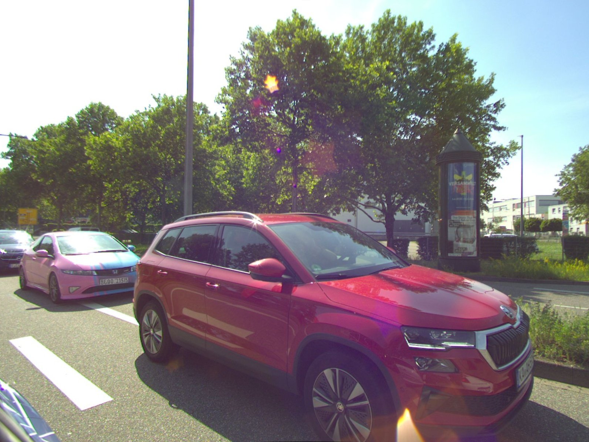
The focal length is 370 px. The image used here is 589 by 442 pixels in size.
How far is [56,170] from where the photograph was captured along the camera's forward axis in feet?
119

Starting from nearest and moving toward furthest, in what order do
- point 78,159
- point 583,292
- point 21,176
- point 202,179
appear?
point 583,292 < point 202,179 < point 78,159 < point 21,176

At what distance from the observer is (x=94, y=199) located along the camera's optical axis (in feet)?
133

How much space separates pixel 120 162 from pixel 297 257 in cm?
2483

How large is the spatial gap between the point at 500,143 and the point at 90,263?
997 inches

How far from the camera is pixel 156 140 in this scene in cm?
2997

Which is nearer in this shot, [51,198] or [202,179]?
[202,179]

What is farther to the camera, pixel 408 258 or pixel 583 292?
pixel 583 292

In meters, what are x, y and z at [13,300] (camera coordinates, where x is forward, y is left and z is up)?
(7.83, 5.79, -1.60)

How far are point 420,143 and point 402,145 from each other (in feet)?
9.11

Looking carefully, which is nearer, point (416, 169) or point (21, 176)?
point (416, 169)

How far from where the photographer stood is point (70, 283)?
7.23 metres

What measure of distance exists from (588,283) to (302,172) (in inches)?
502

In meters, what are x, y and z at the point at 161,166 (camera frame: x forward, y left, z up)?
(27.91, 9.94, 3.98)

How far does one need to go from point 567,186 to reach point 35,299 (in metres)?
86.1

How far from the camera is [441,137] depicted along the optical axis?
1947cm

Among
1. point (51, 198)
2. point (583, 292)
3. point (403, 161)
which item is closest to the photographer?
point (583, 292)

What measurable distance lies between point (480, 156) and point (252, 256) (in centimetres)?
1192

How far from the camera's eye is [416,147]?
21108 mm

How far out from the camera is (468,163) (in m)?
13.2

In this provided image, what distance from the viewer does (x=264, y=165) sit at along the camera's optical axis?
71.6ft

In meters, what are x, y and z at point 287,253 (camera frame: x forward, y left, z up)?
(3.95, 0.07, -0.34)

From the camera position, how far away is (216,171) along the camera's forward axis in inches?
1126
